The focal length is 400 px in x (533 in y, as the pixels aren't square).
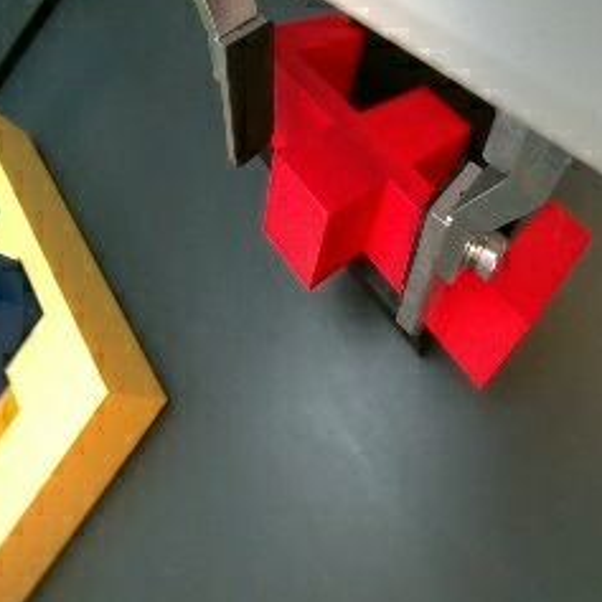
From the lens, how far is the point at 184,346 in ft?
0.831

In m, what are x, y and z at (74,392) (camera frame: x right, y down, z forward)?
(-0.118, 0.036, 0.206)

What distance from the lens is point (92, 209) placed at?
0.299m

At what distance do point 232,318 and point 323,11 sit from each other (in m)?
0.167

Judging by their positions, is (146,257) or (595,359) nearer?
(595,359)

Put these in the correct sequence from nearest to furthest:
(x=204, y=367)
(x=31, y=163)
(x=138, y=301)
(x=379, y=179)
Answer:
(x=379, y=179) < (x=204, y=367) < (x=138, y=301) < (x=31, y=163)

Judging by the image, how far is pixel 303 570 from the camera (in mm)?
208

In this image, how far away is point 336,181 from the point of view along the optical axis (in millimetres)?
145

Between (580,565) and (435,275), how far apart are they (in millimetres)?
134

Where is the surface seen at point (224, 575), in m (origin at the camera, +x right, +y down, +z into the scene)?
(-0.042, 0.114, 0.220)

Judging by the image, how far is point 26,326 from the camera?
22.1cm

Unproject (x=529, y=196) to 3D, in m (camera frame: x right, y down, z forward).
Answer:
(0.053, -0.018, 0.091)

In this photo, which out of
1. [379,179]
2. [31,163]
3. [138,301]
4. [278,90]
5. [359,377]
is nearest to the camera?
[379,179]

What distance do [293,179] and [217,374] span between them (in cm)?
12.9

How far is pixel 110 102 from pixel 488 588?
1.144ft

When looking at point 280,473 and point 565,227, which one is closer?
point 565,227

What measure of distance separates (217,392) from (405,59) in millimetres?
175

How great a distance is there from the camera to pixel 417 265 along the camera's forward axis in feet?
0.392

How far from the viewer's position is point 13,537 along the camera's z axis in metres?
0.209

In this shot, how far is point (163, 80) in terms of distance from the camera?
0.300 m

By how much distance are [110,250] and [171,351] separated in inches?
3.22

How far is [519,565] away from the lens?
0.180 metres
